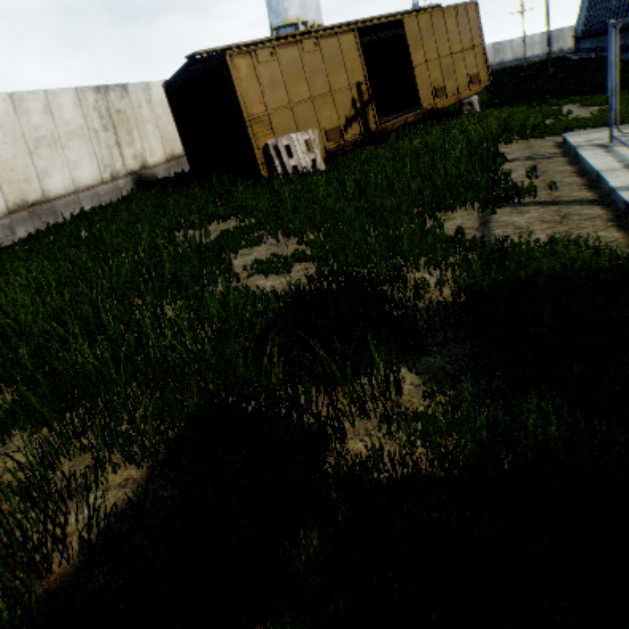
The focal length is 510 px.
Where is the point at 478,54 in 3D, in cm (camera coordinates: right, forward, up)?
(644, 1965, 1030)

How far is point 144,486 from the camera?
3463mm

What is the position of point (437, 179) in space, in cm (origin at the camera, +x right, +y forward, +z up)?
(215, 906, 244)

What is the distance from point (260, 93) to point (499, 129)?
630cm

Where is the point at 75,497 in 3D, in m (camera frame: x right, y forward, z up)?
(-1.59, 3.41, -1.19)

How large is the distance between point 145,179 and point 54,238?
262 inches

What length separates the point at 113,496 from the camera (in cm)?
342

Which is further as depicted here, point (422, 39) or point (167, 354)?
point (422, 39)

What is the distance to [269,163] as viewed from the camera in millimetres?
12979

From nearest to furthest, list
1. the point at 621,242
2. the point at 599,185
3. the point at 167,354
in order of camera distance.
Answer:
the point at 167,354 < the point at 621,242 < the point at 599,185

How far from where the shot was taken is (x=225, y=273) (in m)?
6.78

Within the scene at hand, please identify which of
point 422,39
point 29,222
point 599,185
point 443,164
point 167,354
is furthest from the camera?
point 422,39

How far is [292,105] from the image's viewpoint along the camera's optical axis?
13234 mm

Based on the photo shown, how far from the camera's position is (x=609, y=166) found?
8.39m

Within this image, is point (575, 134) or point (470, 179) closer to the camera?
point (470, 179)

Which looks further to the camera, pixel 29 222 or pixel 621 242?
pixel 29 222

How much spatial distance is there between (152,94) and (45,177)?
20.5ft

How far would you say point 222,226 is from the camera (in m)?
10.2

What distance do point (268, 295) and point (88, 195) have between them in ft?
36.8

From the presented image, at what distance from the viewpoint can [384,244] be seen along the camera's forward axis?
6555mm

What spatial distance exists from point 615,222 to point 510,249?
5.59ft

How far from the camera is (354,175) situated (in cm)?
1071

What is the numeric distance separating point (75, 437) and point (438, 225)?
18.3 feet
